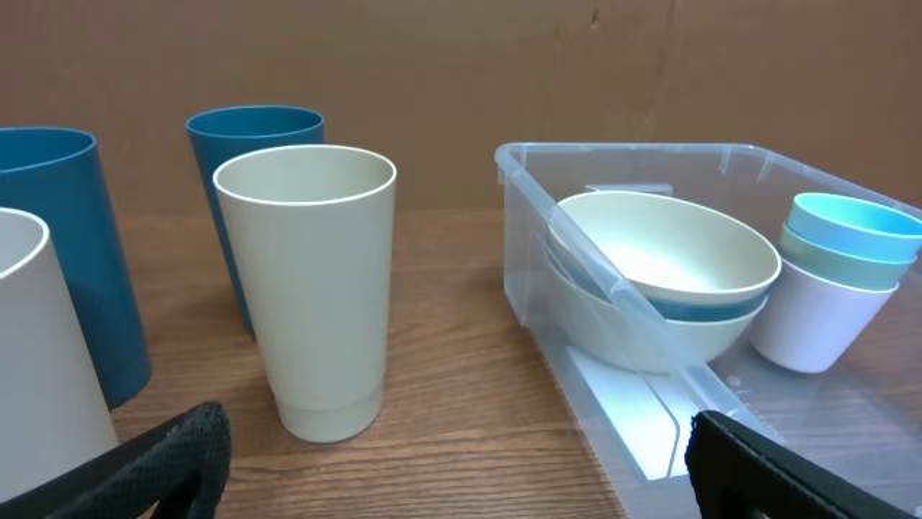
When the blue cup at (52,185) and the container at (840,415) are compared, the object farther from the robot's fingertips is the container.
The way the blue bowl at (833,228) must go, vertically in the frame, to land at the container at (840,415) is down.
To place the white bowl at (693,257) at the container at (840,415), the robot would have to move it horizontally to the right in the image.
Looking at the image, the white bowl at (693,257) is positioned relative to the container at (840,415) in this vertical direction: up.
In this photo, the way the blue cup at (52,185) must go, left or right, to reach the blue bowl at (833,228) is right.
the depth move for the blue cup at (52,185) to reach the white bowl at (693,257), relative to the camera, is farther
